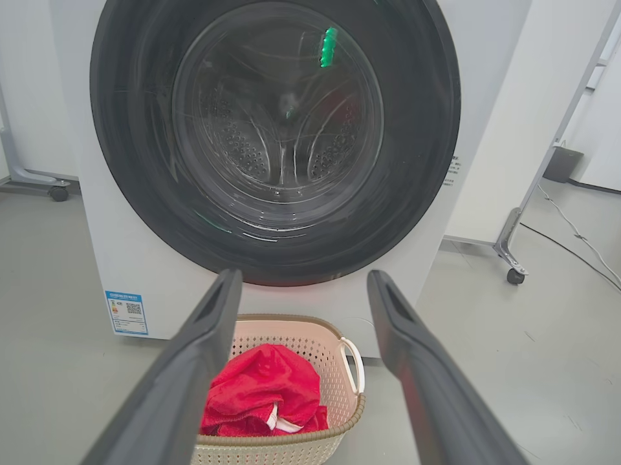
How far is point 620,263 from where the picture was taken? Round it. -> Roughly 50 inches.
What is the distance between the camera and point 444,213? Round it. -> Roughly 17 inches.
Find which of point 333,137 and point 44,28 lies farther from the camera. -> Point 44,28.
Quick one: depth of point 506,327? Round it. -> Roughly 31 inches.
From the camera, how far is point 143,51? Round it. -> Roughly 13 inches.
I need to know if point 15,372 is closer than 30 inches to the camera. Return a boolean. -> True
